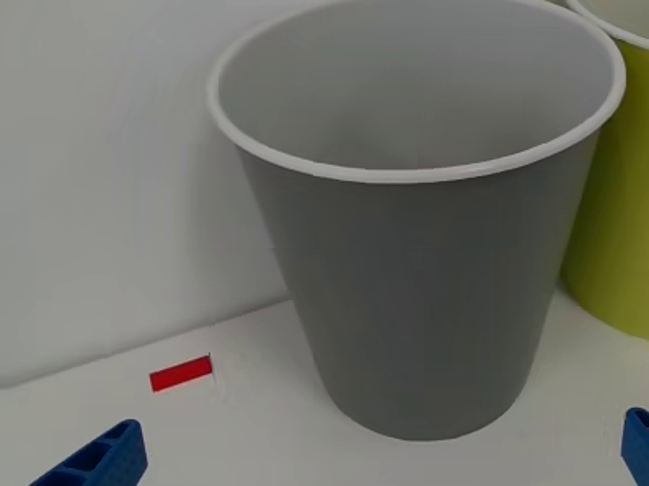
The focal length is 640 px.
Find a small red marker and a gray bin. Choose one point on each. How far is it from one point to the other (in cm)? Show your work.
Small red marker: at (181, 374), depth ≈ 47.0 cm
Gray bin: at (421, 216), depth ≈ 26.7 cm
Difference in the image plane ≈ 19.6 cm
Depth difference = 47.0 - 26.7 = 20.3 cm
Total distance = √(difference in the image plane² + depth difference²) = √(19.6² + 20.3²) = 28.2 cm
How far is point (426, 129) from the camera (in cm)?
45.0
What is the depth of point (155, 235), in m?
0.443
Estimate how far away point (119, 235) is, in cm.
43.3
